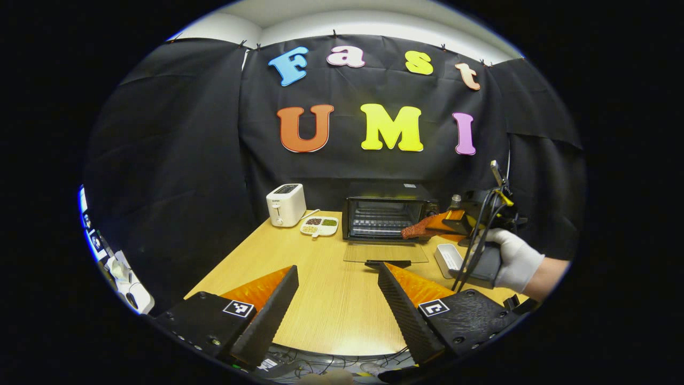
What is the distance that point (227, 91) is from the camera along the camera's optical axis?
22.37 inches

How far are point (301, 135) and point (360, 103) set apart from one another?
0.360m

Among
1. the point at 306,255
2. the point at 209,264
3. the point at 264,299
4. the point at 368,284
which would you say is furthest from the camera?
the point at 209,264

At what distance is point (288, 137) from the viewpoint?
809mm

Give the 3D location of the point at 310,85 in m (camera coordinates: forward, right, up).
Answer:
(0.722, -0.163, 0.676)

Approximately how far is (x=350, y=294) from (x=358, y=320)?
8.9cm

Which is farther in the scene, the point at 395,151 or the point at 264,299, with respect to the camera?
the point at 395,151

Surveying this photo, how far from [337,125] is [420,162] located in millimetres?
477

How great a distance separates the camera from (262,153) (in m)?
0.816

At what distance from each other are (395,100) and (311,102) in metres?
0.440

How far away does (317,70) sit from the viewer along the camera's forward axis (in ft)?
2.248

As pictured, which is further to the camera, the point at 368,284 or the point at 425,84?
the point at 425,84

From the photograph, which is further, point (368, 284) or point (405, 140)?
point (405, 140)

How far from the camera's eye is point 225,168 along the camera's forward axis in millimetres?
717

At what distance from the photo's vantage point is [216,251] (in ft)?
2.283

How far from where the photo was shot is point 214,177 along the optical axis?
661 millimetres

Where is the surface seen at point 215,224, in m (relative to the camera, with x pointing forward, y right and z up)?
(0.695, -0.647, -0.166)

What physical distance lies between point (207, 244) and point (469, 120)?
1.617m

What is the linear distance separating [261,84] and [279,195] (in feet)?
2.380

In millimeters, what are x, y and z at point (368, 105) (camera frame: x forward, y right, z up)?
(743, 143, 526)

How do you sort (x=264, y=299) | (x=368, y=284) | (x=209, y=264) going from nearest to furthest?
(x=264, y=299)
(x=368, y=284)
(x=209, y=264)

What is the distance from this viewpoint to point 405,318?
0.071 m

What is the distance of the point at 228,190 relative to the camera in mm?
758
